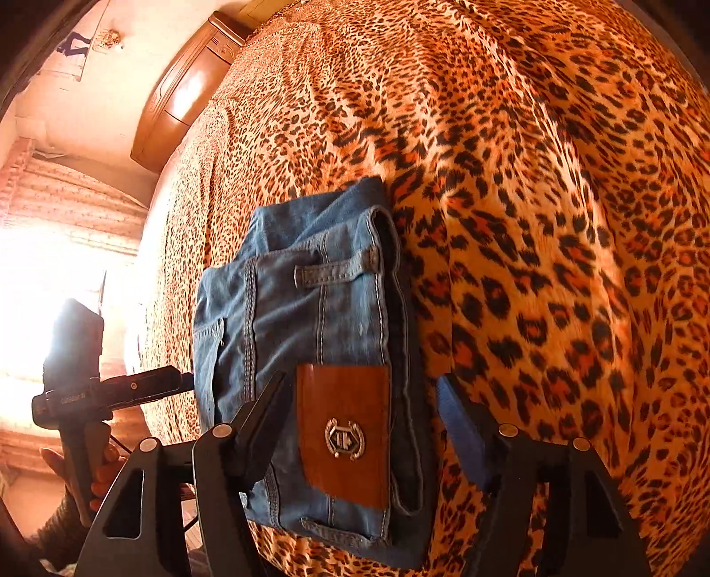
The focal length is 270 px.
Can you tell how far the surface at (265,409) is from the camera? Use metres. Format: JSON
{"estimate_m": 0.08}
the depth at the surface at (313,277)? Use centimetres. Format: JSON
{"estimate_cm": 13}
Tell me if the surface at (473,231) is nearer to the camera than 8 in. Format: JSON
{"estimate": true}
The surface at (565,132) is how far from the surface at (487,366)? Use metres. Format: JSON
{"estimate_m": 0.11}
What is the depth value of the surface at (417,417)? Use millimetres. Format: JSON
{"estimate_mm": 101}
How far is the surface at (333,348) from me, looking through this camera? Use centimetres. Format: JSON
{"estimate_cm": 12}
